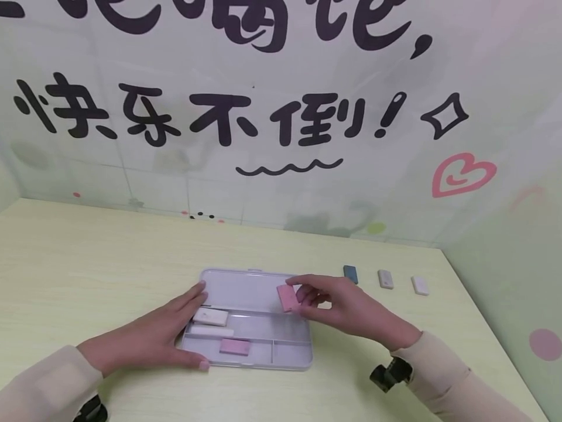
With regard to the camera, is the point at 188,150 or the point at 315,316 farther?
the point at 188,150

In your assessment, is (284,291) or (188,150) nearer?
(284,291)

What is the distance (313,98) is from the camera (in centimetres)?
41.1

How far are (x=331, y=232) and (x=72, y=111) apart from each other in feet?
1.826

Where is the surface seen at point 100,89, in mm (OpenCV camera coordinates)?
(-275, -204, 408)

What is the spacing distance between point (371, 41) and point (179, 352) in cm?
52.3

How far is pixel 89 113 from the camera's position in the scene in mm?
434

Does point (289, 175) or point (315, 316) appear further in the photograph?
point (289, 175)

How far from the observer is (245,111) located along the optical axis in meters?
0.427

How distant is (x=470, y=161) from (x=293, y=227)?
0.378m

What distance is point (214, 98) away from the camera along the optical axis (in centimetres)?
41.2

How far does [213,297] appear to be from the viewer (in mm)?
467

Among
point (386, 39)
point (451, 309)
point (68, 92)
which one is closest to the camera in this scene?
point (386, 39)

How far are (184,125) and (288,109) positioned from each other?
0.173m

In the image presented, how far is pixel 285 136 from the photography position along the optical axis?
1.500 ft

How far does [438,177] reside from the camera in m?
0.530

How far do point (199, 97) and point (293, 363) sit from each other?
0.464m

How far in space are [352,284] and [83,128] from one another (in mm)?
513

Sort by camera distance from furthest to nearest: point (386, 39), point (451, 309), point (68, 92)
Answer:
1. point (451, 309)
2. point (68, 92)
3. point (386, 39)

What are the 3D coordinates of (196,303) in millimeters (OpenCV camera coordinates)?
(-135, 162, 433)

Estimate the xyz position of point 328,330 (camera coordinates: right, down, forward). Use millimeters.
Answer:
(78, 216, 447)

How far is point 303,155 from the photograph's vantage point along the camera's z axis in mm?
492

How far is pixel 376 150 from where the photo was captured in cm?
49.5
